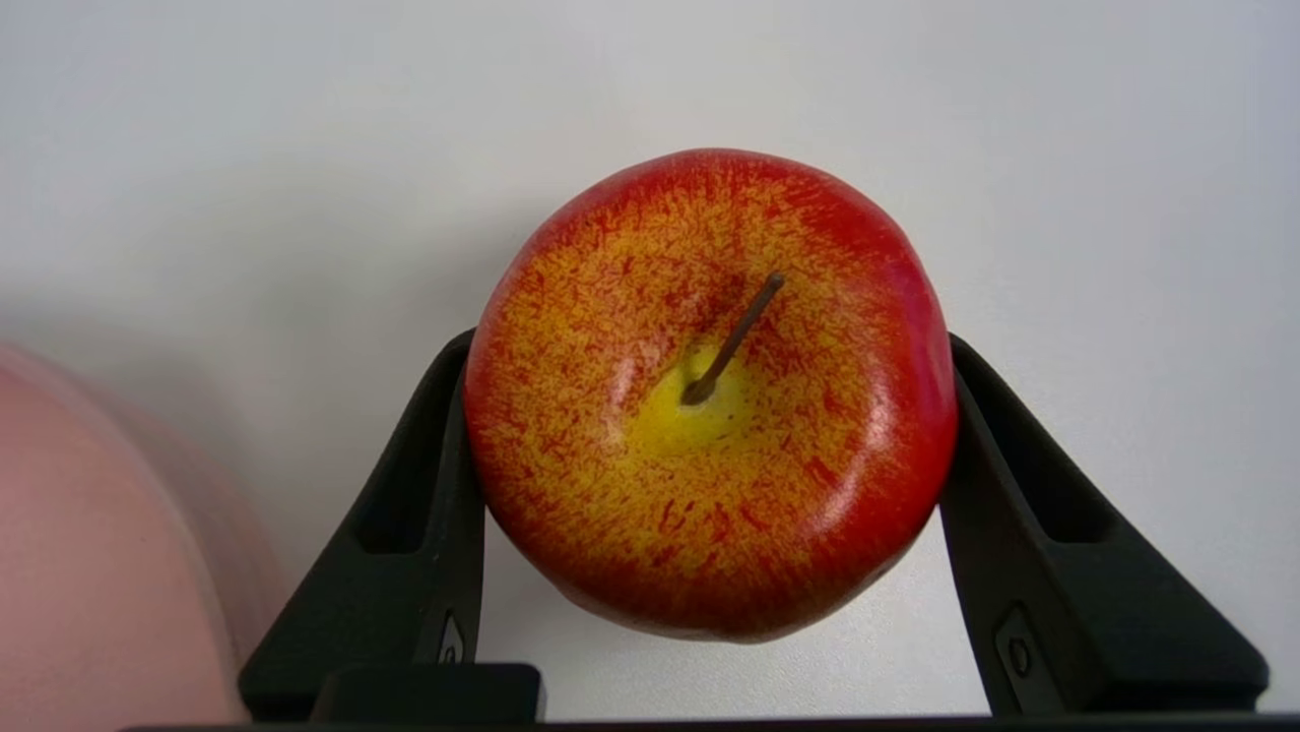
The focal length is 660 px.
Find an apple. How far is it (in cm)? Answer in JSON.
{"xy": [715, 499], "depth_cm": 8.1}
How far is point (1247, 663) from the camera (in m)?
0.063
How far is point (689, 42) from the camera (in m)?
0.192
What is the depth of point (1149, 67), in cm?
20.7
